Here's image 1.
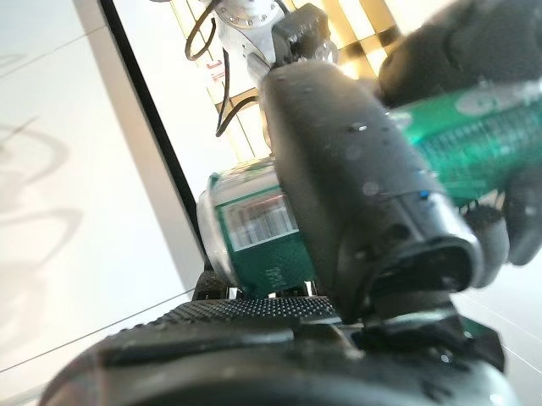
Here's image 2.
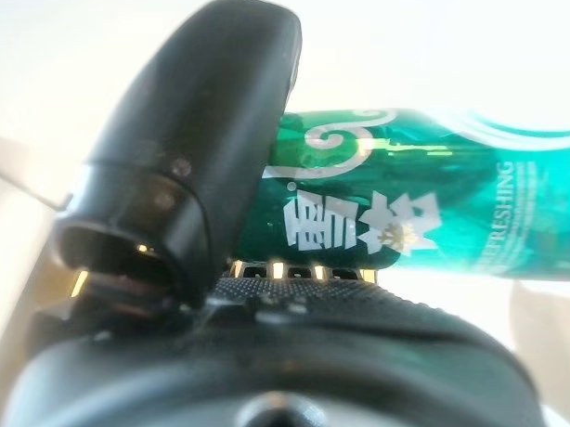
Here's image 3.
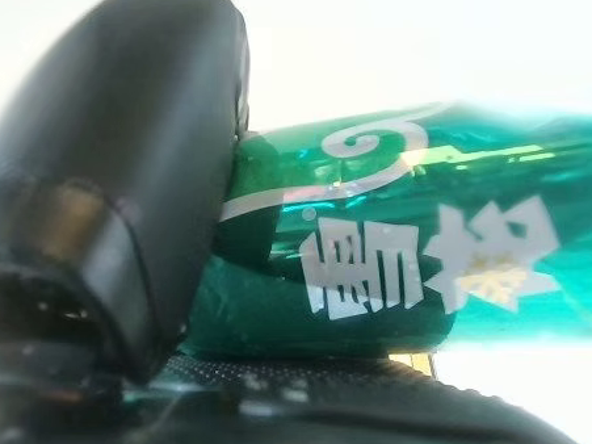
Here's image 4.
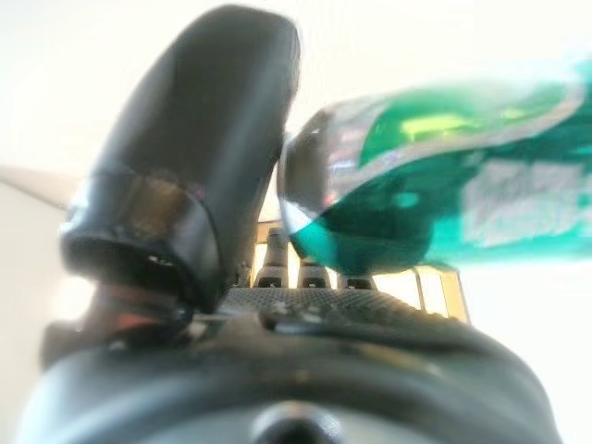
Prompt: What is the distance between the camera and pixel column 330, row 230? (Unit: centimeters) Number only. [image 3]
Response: 7.9

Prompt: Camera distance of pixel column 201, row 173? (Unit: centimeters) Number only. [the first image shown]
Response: 38.0

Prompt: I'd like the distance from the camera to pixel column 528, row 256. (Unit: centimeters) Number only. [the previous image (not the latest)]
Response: 8.3

